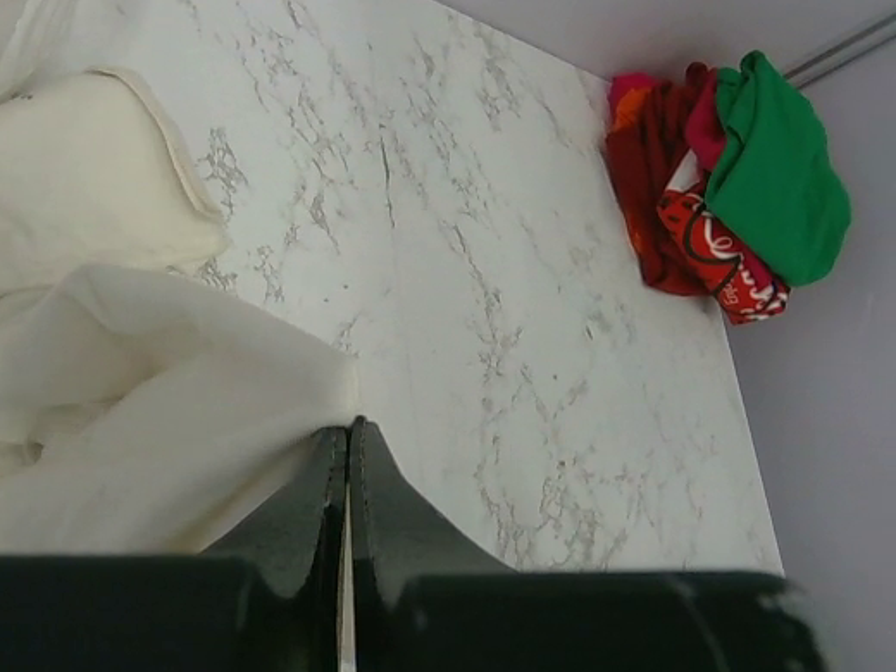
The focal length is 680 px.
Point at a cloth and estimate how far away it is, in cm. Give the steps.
Location: (776, 192)
Edges: (730, 69), (807, 283)
Size in pixels = √((807 − 730)² + (283 − 69)²) = 227 px
Real size ≈ 24.7 cm
Depth = focal length × real size ÷ size in pixels = 680 × 24.7 ÷ 227 = 74.0 cm
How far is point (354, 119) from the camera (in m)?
0.572
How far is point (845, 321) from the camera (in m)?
0.782
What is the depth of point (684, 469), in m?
0.708
